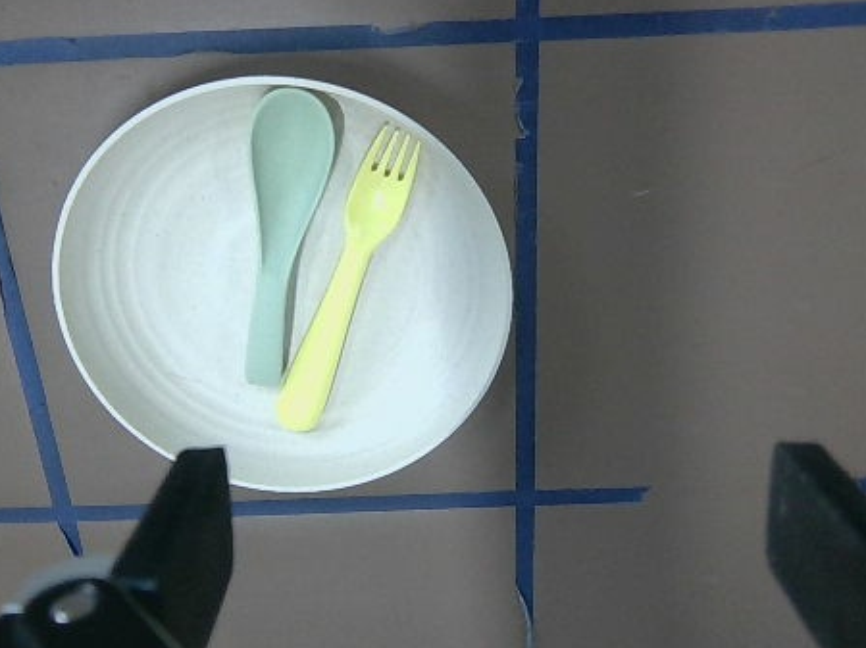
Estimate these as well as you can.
One statement says the plate @ (154, 270) is right of the image centre; another says it is left. Which should be accepted, the first or the second?
the second

Suppose a sheet of paper hides the photo's right half. Would most of the plate @ (154, 270) be hidden?
no

